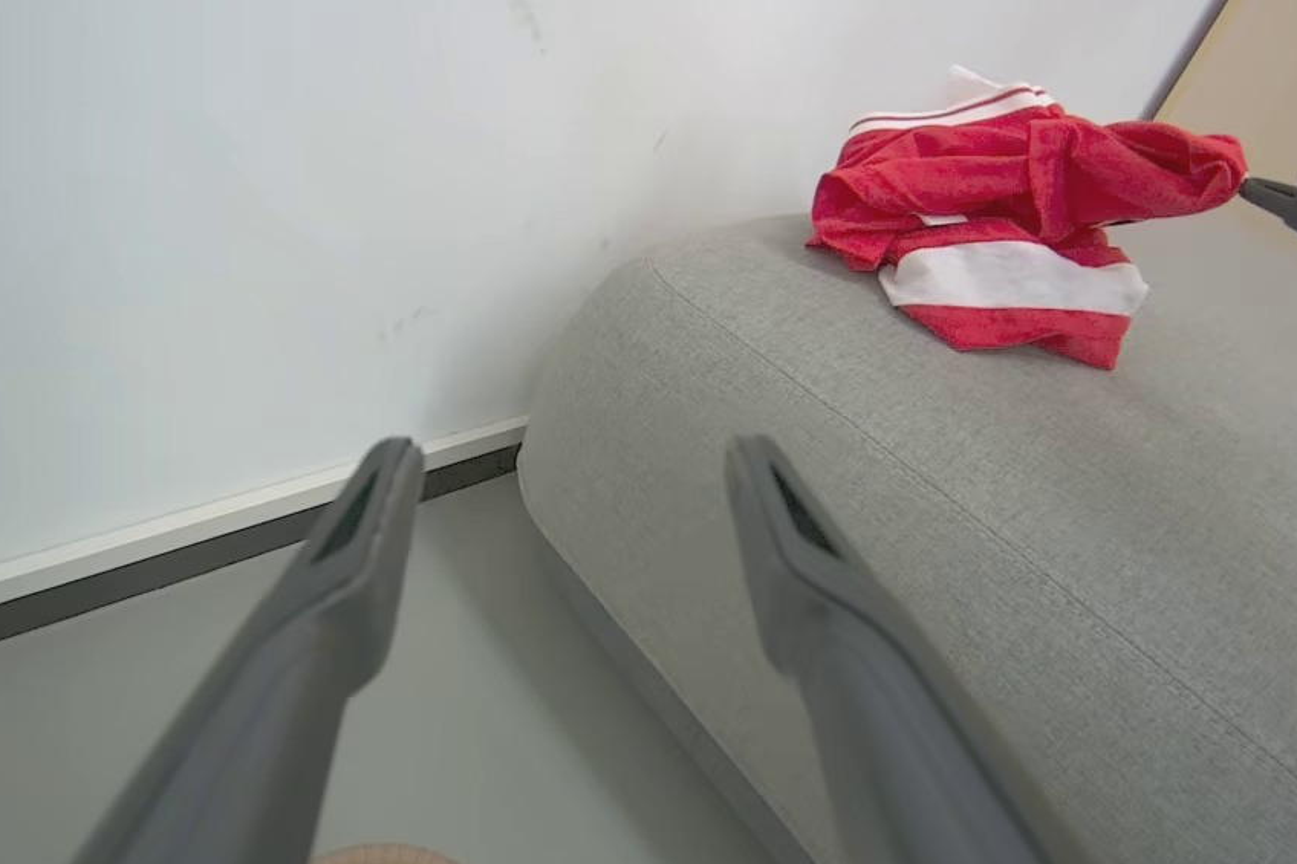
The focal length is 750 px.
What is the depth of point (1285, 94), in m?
1.050
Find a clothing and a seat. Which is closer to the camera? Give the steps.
Clothing: at (999, 216), depth ≈ 43.7 cm
Seat: at (952, 551), depth ≈ 35.3 cm
Compare the depths: 35.3 < 43.7
Closer: seat
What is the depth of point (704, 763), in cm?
51.3
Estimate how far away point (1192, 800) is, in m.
0.288
